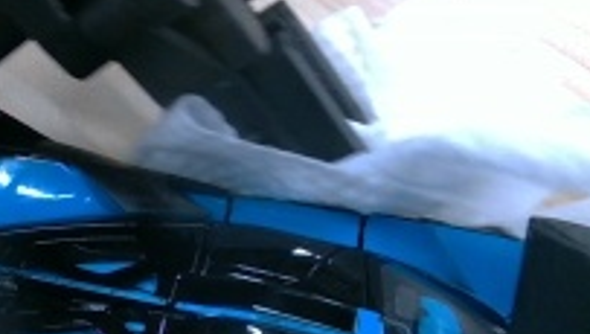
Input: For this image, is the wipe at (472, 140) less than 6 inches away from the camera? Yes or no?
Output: yes
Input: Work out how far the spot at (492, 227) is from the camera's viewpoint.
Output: 4.8 inches
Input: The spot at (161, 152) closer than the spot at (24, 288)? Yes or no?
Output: no
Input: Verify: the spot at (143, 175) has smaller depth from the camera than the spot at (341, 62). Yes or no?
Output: yes
